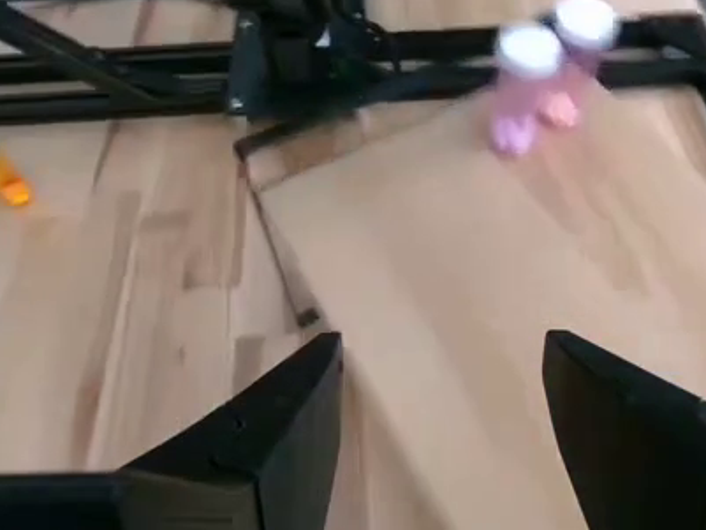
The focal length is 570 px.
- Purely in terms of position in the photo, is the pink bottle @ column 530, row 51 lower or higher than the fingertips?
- In the photo, the pink bottle @ column 530, row 51 appears higher than the fingertips.
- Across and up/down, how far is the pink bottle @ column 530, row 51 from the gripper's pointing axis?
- Shift 4.5 cm to the right and 5.1 cm up.
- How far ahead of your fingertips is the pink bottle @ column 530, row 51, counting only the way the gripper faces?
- 16.2 cm from the fingertips.
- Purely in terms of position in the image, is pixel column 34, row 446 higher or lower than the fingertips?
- Pixel column 34, row 446 is lower in the image.
